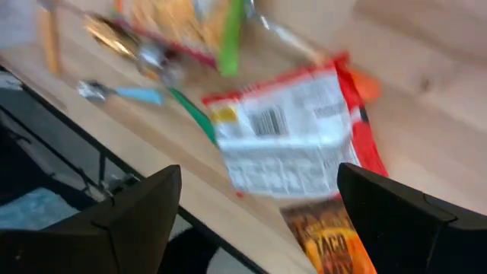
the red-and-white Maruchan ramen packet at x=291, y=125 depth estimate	0.19 m
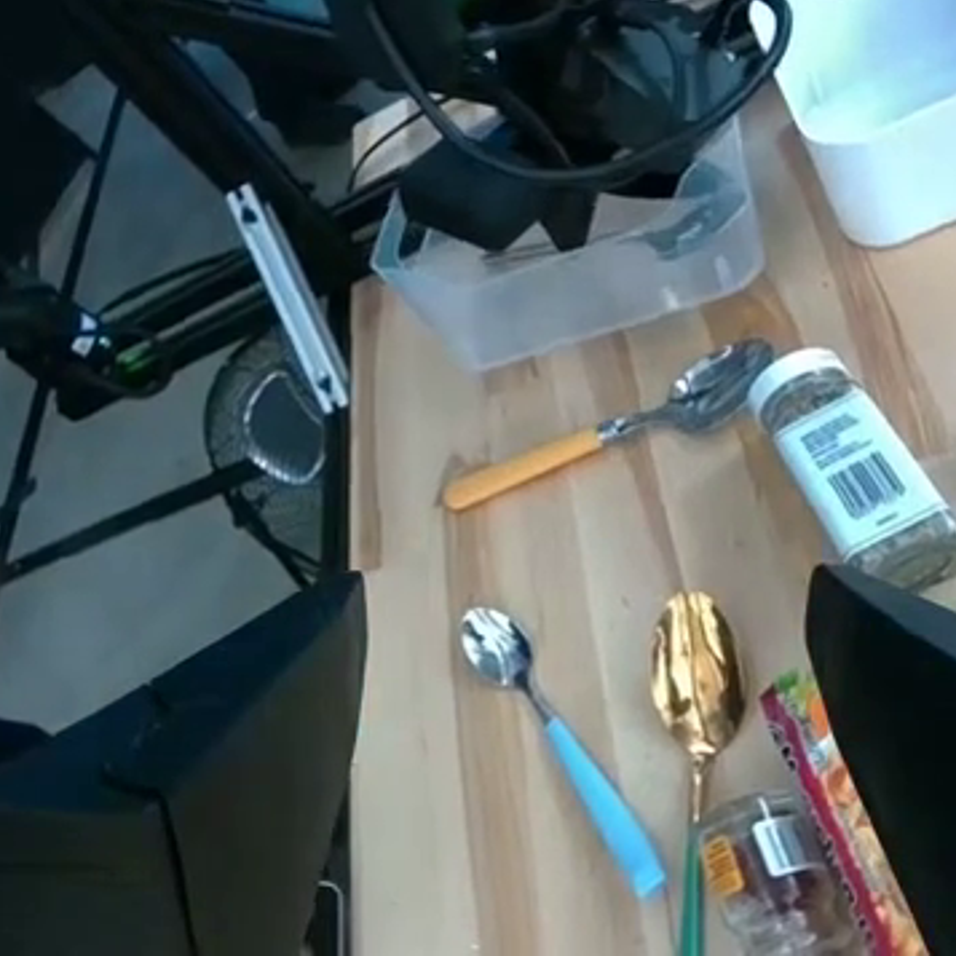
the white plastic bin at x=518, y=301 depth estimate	0.47 m
